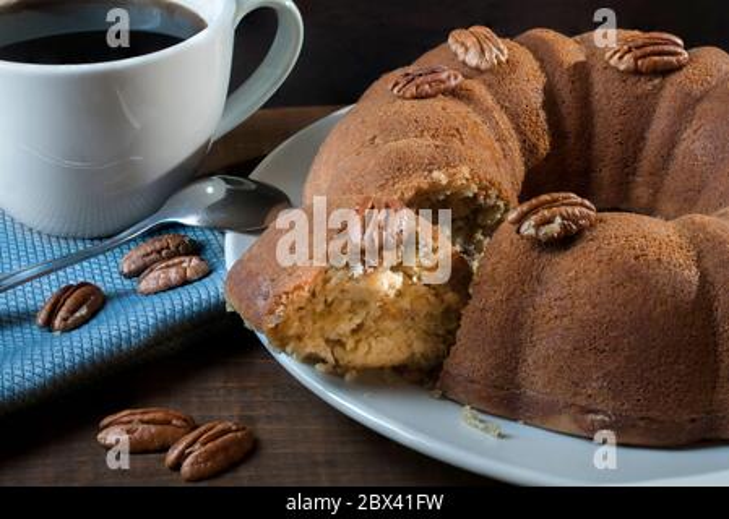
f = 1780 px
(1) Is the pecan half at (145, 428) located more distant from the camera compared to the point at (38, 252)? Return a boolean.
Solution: false
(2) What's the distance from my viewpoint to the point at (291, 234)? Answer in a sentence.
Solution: The distance between the lens and the point at (291, 234) is 61.0 cm.
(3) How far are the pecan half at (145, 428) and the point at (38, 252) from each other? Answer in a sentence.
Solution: The distance from the pecan half at (145, 428) to the point at (38, 252) is 12.4 cm.
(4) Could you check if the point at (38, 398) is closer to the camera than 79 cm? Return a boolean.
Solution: true
